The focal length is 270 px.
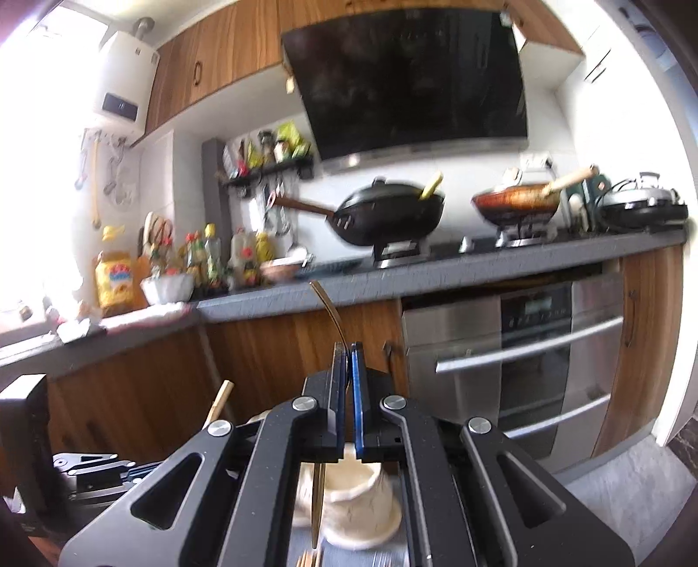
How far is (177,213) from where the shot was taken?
904mm

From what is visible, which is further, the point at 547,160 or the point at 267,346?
the point at 547,160

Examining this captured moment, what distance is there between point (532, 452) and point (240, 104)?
1.53 m

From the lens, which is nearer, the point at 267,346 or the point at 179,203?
the point at 267,346

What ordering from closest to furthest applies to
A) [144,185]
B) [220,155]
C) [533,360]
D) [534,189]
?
[533,360] → [534,189] → [144,185] → [220,155]

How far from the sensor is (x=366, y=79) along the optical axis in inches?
29.53

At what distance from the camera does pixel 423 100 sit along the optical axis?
31.19 inches

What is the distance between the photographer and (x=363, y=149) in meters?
0.95

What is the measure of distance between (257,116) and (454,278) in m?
1.07

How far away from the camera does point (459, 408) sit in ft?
1.65

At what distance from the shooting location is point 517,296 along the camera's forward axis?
459 mm

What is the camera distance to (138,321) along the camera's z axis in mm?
380

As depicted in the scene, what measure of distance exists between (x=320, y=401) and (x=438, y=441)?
43 millimetres

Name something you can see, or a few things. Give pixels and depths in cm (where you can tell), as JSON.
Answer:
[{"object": "counter", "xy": [480, 257], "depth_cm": 43.8}, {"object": "gold fork", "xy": [330, 305]}]

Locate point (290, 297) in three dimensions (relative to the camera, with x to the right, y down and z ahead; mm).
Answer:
(-106, 23, 512)

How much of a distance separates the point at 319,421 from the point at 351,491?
19.0 cm

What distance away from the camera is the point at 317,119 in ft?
2.83

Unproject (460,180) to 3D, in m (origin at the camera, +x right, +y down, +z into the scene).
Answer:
(0.466, -0.429, 0.964)
